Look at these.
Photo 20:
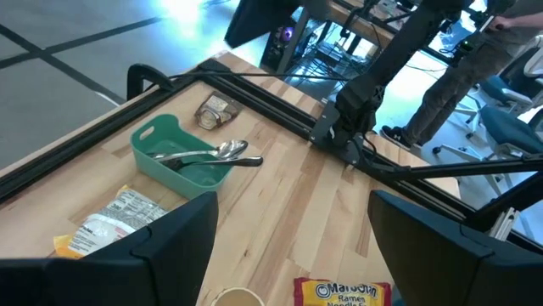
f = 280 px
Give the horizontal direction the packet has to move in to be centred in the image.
Right.
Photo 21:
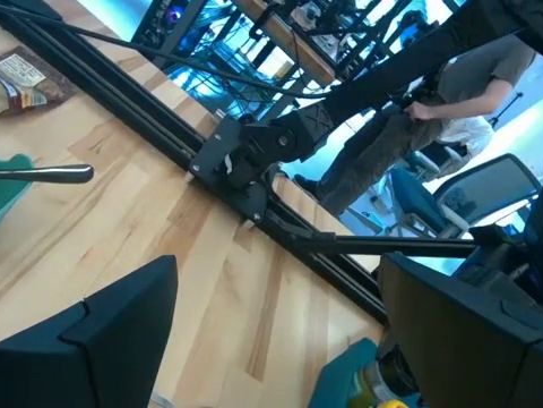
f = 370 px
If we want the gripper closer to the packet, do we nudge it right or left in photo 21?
Left.
